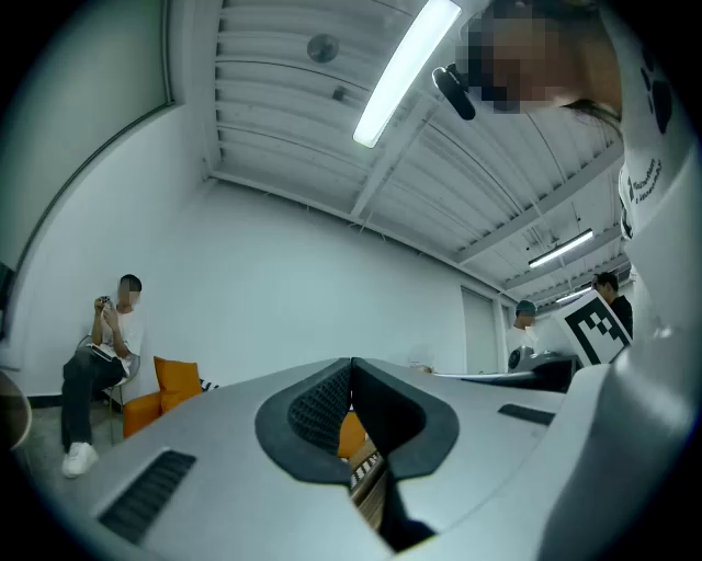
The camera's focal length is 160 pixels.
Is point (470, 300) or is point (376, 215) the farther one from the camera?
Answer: Point (470, 300)
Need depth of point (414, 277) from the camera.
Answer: 2.43 m
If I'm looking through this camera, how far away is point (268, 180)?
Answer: 1.80 m
